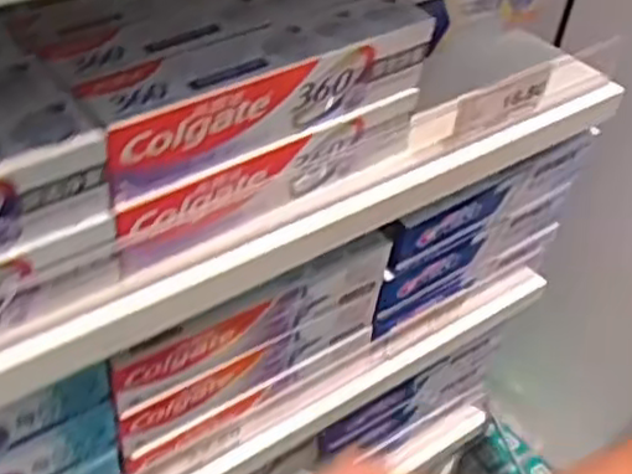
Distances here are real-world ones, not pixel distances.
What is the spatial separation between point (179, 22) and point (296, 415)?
0.351 m

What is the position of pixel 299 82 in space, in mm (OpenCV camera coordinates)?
(-10, -89, 465)

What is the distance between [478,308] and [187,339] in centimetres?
36.4

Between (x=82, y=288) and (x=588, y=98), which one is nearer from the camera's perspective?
(x=82, y=288)

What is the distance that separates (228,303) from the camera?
0.528 m

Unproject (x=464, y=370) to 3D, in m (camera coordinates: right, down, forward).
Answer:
(0.155, 0.140, 0.875)

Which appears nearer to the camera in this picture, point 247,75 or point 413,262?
point 247,75

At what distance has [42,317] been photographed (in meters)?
0.433

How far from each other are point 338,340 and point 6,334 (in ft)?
0.989

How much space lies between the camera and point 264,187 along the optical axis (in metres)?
0.490

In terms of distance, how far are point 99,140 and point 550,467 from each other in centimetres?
96.0

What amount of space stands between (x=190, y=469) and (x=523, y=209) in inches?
14.29

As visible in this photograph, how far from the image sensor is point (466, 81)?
72.4 centimetres

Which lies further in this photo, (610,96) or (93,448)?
(610,96)

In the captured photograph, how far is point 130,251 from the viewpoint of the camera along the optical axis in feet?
1.472

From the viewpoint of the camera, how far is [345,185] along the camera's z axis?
1.773ft

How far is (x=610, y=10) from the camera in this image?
884 mm

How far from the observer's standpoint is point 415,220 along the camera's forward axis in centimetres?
60.8

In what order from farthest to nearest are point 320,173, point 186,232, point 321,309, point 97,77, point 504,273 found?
point 504,273 > point 321,309 > point 320,173 > point 186,232 > point 97,77

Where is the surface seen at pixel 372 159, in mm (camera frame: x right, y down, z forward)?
(38, -52, 550)

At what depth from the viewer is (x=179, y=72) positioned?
43.3 centimetres

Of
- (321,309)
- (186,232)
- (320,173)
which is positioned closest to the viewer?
(186,232)

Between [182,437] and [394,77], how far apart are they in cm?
30.3
